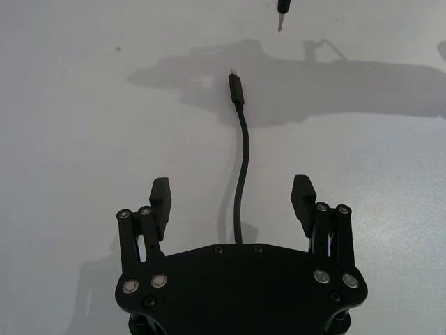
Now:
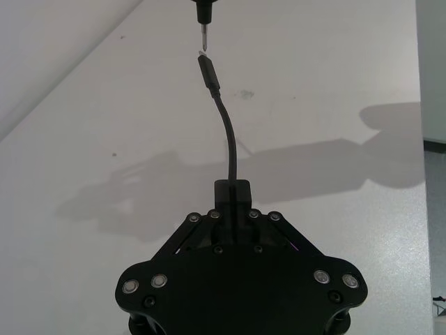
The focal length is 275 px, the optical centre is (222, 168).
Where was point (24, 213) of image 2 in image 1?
[15, 100]
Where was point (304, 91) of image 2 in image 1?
[352, 16]
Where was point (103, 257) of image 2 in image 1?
[104, 159]
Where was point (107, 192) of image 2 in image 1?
[114, 92]
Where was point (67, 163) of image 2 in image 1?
[68, 53]
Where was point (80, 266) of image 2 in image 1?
[78, 165]
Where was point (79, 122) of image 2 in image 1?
[84, 9]
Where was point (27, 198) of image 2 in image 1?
[19, 84]
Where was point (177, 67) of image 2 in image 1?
out of view
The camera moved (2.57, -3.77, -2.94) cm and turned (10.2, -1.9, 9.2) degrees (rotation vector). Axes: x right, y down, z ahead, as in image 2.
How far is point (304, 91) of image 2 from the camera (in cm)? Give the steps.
In image 1: (352, 16)
Lens distortion: small
Corrected for the turn = (352, 16) rotated by (-10.2, 1.9, -9.2) degrees = (331, 55)
Parallax in y = 55 - 91 = -36 px
Pixels from centre = 55 - 168 = -113 px
Depth = (focal length * move down - pixels from centre * move ahead) / parallax = (275 * (-3.77) - (-113) * (-2.94)) / (-36) = (-1036.75 - 332.22) / (-36) = -1368.97 / (-36) = 38.0 cm
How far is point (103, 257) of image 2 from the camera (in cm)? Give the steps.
In image 1: (104, 159)
Lens distortion: small
Corrected for the turn = (104, 159) rotated by (-10.2, 1.9, -9.2) degrees = (117, 226)
Parallax in y = 226 - 257 = -31 px
Pixels from centre = 226 - 168 = 58 px
Depth = (focal length * move down - pixels from centre * move ahead) / parallax = (275 * (-3.77) - 58 * (-2.94)) / (-31) = (-1036.75 - (-170.52)) / (-31) = -866.23 / (-31) = 27.9 cm
